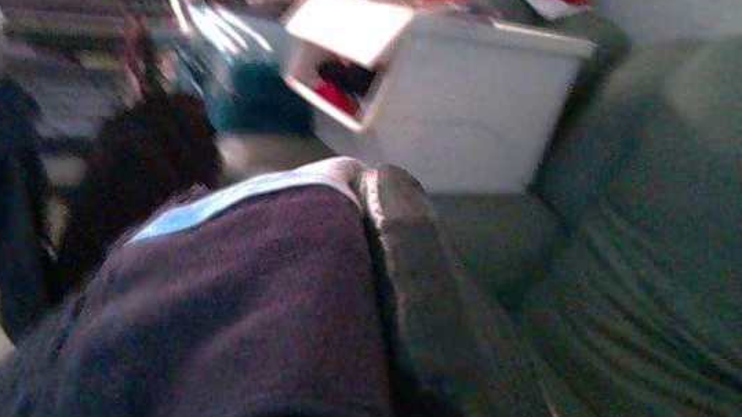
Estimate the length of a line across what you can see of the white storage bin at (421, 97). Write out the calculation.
True size ≈ 45.9 cm
Edges: (285, 71), (553, 123)
Size in the image = √((553 - 285)² + (123 - 71)²) = 273 px
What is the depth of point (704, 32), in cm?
90.0
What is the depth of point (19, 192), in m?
0.56
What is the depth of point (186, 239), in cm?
7.4
